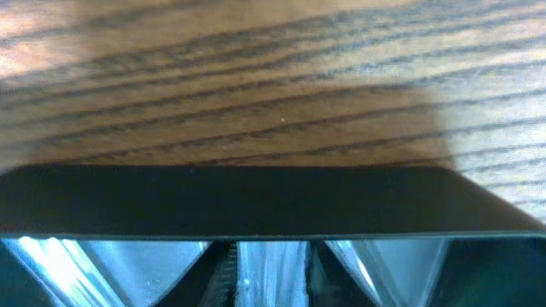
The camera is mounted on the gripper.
Question: How far are the spot at pixel (129, 100) and the tube near (271, 278) from each other? (in centimeters) Number only.
Answer: 8.9

Question: How far are the spot at pixel (286, 290) and the spot at pixel (44, 220) from each other? (in centimeters) Number only.
Answer: 9.8

Question: How far are the spot at pixel (462, 155) and the spot at pixel (361, 216) from each other? (in centimeters) Number only.
Answer: 5.8

Question: How far are the spot at pixel (524, 291) and the spot at pixel (430, 16) from each other? (in centimeters) Number only.
Answer: 8.5

Question: quick q: the spot at pixel (286, 290) under 30 cm from the cam? (Y/N)
Answer: Y

Question: hey which is further back, the tube near (271, 278) or the spot at pixel (361, 216)
Answer: tube near (271, 278)

Question: I want to know how far the spot at pixel (524, 291) is from the camera. (in centimeters) Number only.
Answer: 9.6

